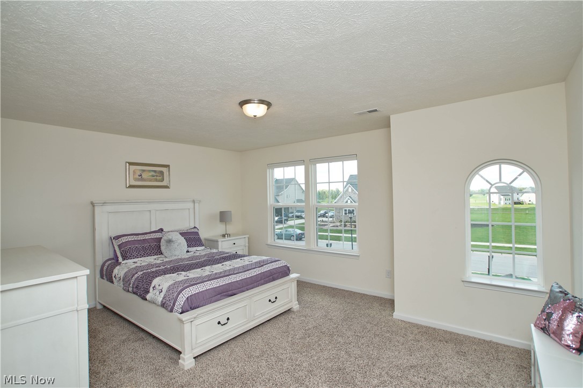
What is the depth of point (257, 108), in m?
2.613
